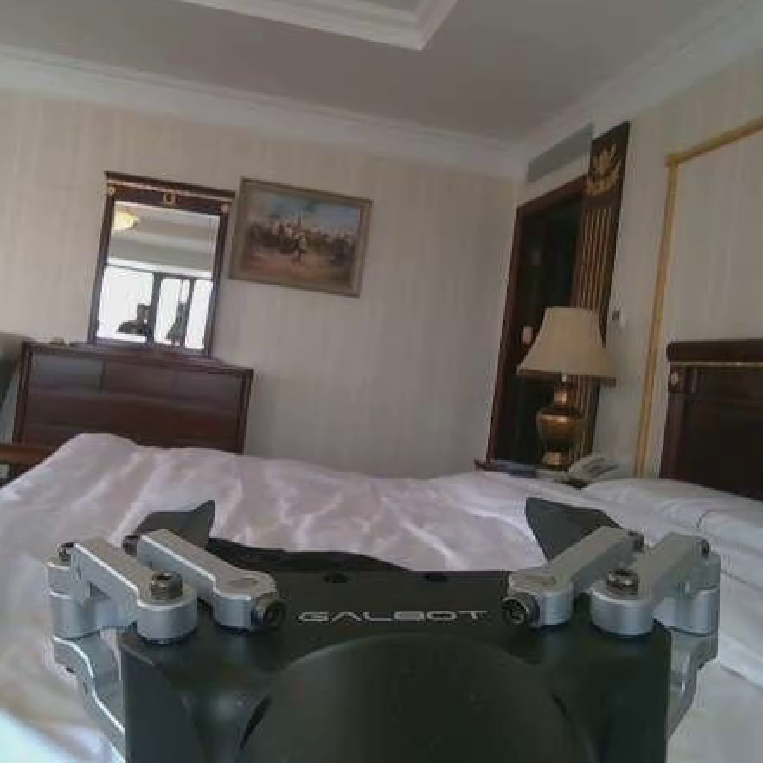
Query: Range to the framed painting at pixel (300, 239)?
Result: Looks like 410.8 centimeters.
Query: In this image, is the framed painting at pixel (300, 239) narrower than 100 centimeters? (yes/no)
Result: Yes
